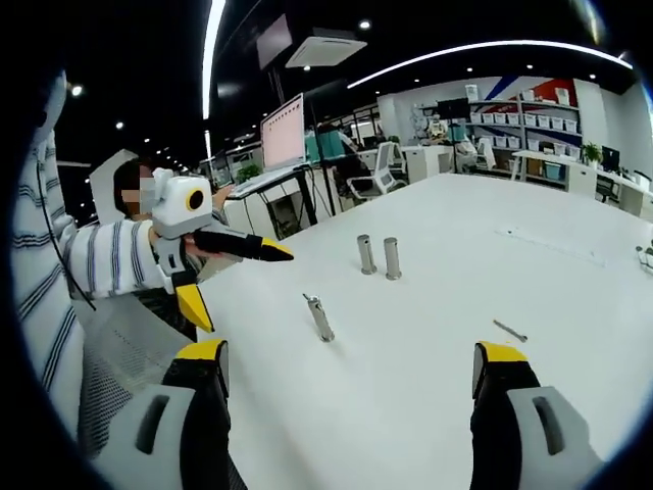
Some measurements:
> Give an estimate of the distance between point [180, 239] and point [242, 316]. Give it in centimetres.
Just about 17.4 centimetres.
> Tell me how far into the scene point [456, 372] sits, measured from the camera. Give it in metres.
Approximately 0.167 metres.
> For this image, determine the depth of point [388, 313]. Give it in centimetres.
About 26.7 centimetres.
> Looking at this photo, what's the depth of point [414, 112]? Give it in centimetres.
Estimated at 486.7 centimetres.
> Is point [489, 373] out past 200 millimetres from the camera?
nope
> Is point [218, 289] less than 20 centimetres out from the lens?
nope
